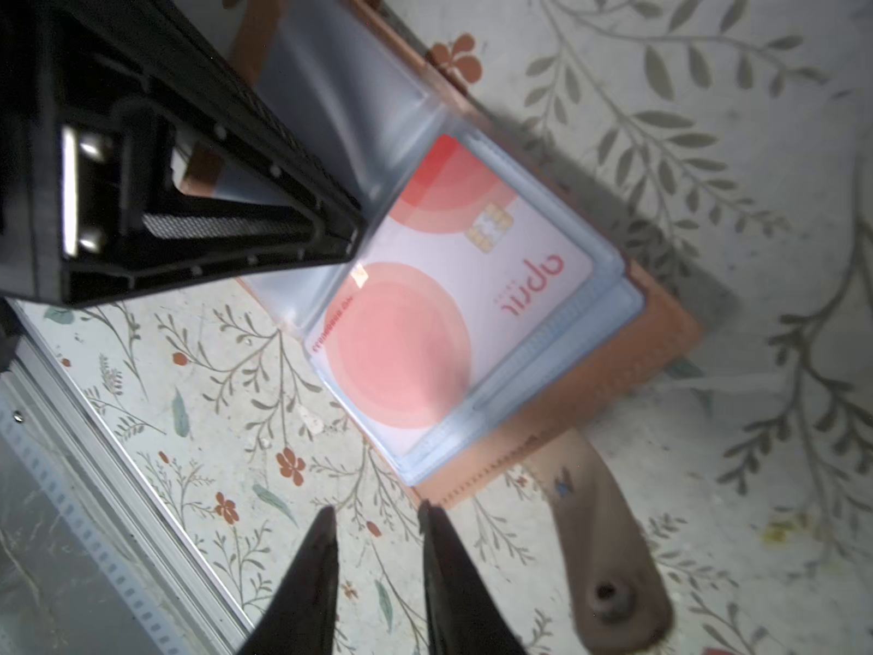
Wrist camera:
Ignoring sideways offset, the card holder at pixel (585, 396) is ahead of the fingertips along the tool axis by 2.3 cm.
Before approaching the card holder at pixel (585, 396), the arm must first move 5.7 cm right and 2.3 cm up.
